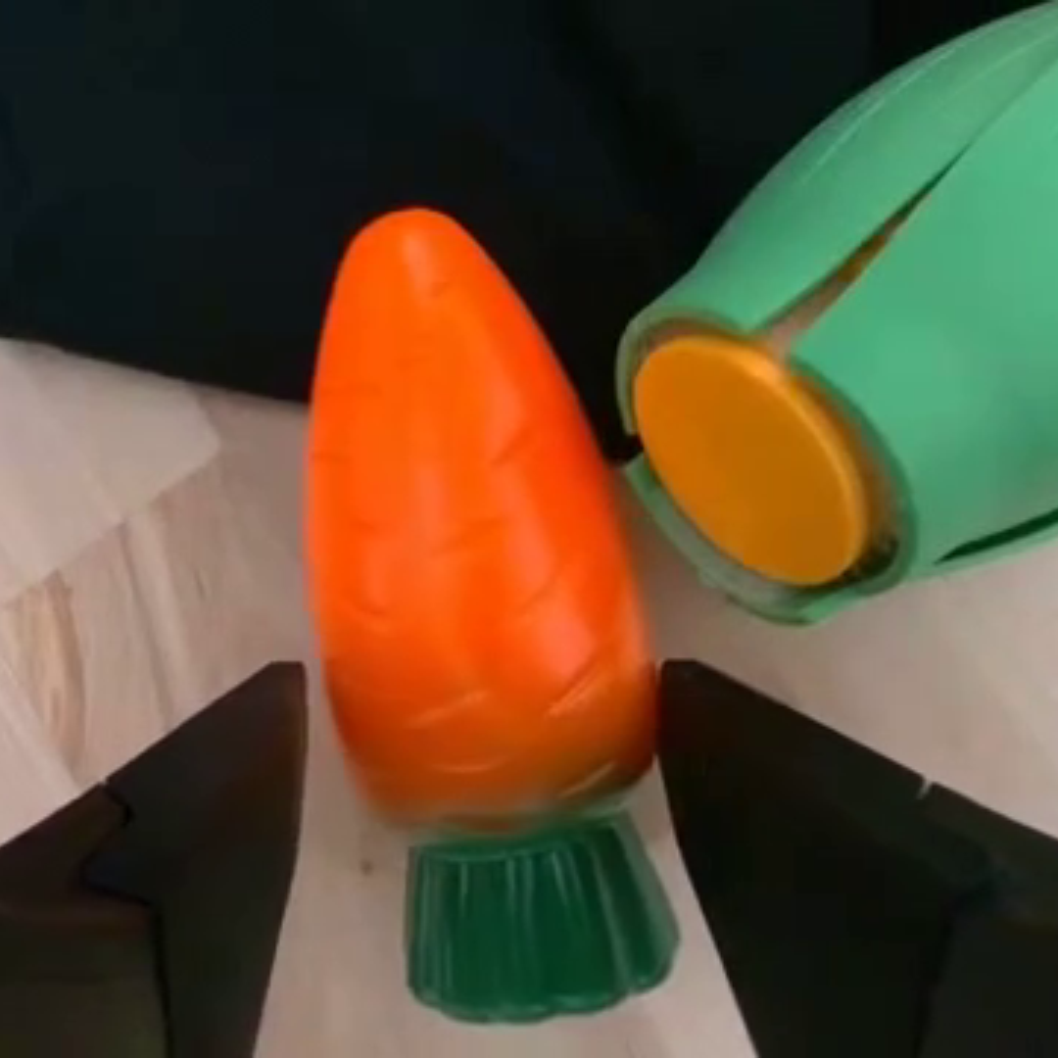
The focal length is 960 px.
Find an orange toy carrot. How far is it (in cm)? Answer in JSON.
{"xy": [489, 671], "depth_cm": 9.6}
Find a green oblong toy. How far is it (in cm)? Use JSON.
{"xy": [985, 307], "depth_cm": 7.6}
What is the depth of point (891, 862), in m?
0.065
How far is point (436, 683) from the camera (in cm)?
9.6
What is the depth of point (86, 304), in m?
0.137
